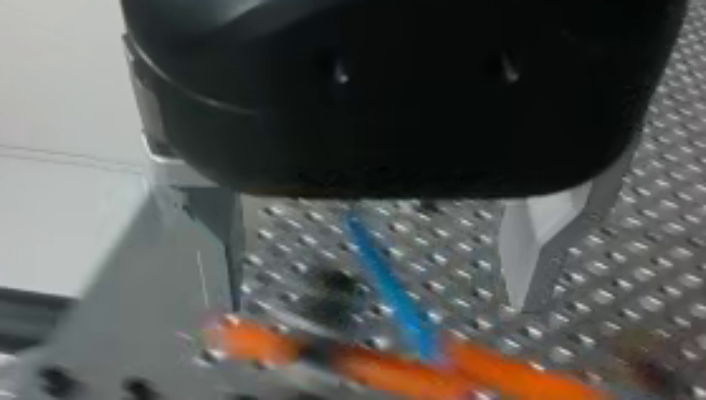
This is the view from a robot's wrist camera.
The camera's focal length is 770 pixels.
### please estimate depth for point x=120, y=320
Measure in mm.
300

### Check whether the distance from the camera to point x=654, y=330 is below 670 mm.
yes

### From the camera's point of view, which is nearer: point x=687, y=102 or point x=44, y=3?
point x=687, y=102

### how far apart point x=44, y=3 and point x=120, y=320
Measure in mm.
1300

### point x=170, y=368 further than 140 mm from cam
yes

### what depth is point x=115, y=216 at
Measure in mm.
1512

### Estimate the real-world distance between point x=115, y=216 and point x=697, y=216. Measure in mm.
1291

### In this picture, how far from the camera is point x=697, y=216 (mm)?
393

